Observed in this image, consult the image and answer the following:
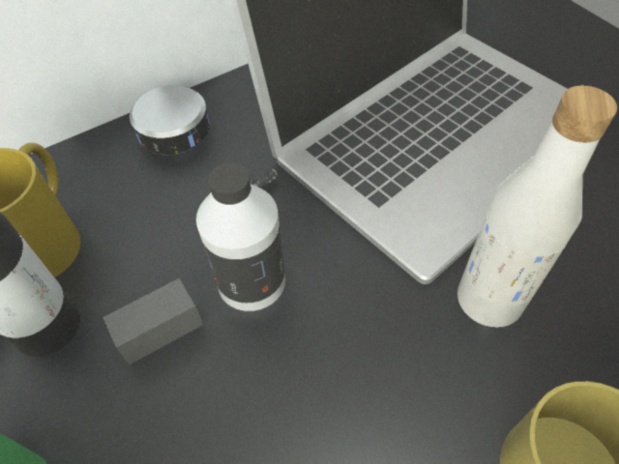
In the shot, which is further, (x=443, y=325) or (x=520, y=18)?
(x=520, y=18)

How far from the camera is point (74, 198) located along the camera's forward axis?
0.582 metres

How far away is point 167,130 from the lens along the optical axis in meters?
0.588

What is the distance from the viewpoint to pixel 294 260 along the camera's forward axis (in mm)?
529

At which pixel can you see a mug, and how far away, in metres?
[37, 207], 0.468 metres

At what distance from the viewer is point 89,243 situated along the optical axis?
54.8cm

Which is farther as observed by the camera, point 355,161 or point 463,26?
point 463,26

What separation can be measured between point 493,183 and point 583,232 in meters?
0.099

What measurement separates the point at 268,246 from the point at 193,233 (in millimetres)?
146

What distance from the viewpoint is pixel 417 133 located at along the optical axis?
606 millimetres

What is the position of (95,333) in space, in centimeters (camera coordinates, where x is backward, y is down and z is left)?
(-49.0, 9.2, 19.2)

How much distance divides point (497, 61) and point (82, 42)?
0.482m

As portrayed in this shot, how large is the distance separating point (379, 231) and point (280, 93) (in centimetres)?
17.2

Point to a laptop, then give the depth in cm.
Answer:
[394,116], 62.3 cm

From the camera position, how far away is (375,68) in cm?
62.9

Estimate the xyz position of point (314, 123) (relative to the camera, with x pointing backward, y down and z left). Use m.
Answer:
(-0.606, -0.121, -0.006)

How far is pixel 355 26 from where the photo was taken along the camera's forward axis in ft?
1.892

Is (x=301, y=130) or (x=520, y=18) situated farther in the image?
(x=520, y=18)

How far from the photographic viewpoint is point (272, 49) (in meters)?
0.520

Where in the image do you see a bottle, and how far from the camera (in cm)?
[242, 239], 41.3 cm
